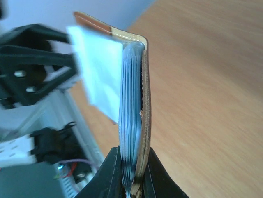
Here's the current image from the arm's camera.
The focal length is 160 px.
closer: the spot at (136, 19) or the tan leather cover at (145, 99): The tan leather cover at (145, 99).
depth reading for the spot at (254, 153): 33 centimeters.
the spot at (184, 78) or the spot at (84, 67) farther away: The spot at (184, 78).
